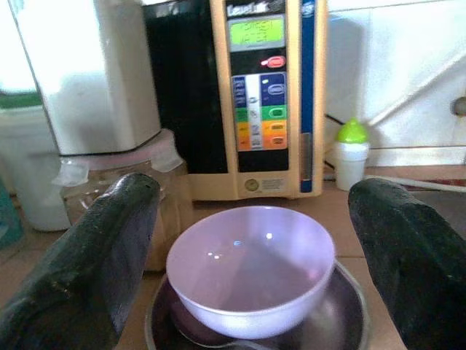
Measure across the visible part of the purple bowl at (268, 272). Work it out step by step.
True size ~ 13.1 cm
Edge pixels: (167, 272), (331, 272)
Size in the image = 331 - 167 = 164 px
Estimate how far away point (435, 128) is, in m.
0.54
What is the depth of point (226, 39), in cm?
36.1
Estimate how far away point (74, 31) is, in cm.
24.2
